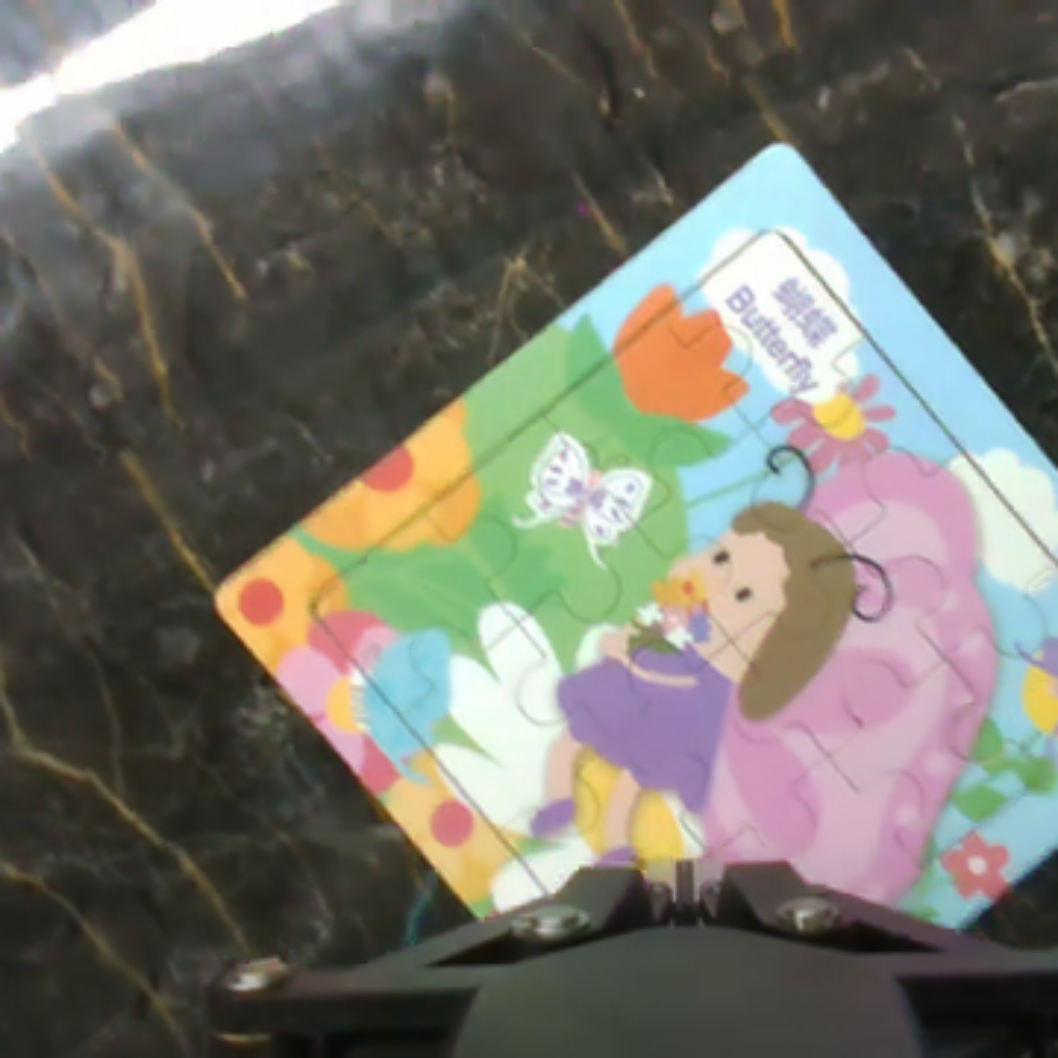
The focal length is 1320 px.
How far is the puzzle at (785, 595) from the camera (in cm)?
26.7
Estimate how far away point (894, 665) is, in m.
0.270
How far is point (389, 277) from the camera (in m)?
0.269
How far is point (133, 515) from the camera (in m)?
0.266
